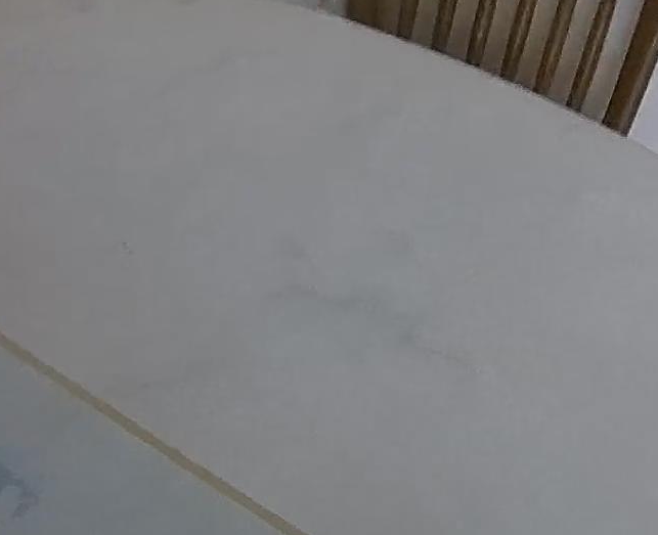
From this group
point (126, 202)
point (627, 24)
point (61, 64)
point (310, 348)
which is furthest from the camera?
point (627, 24)

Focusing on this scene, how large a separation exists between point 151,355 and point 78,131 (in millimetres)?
159

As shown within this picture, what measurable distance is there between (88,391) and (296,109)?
0.20 m

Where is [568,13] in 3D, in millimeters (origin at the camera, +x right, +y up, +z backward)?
(319, 346, -943)

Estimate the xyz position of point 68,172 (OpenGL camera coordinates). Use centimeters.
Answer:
(-12.1, 4.8, -34.5)

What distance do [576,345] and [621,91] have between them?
2.432 ft

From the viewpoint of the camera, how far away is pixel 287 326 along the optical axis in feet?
0.92

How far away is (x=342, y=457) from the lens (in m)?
0.24

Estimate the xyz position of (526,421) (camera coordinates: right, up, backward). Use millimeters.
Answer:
(70, -52, -258)

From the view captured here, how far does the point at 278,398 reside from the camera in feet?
0.84

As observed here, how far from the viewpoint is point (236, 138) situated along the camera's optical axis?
370mm

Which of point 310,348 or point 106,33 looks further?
point 106,33

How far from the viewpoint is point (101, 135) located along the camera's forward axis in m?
0.37

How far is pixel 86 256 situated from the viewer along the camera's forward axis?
30.2 centimetres

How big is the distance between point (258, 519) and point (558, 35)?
90.7 centimetres

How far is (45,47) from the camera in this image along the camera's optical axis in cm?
44.2

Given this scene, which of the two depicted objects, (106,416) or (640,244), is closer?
(106,416)

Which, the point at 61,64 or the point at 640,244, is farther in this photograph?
the point at 61,64

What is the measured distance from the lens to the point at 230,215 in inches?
12.81

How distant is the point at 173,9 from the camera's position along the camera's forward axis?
483mm

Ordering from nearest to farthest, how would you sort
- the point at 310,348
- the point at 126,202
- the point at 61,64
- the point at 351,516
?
the point at 351,516 → the point at 310,348 → the point at 126,202 → the point at 61,64

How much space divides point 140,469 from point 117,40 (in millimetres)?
309

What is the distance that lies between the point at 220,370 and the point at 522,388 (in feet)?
0.36
